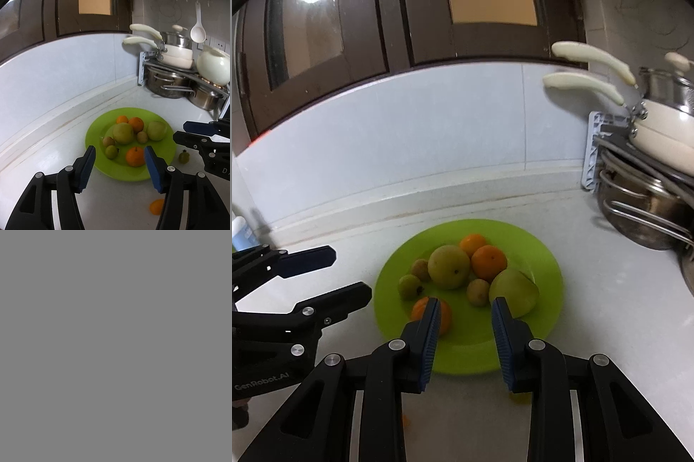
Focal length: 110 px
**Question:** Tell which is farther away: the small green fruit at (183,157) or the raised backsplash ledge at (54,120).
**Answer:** The raised backsplash ledge

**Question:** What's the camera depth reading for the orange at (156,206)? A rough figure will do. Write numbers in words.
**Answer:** One hundred twenty millimetres

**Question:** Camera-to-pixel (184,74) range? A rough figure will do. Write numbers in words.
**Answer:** Three hundred thirteen millimetres

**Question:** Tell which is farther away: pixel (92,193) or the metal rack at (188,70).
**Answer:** The metal rack at (188,70)

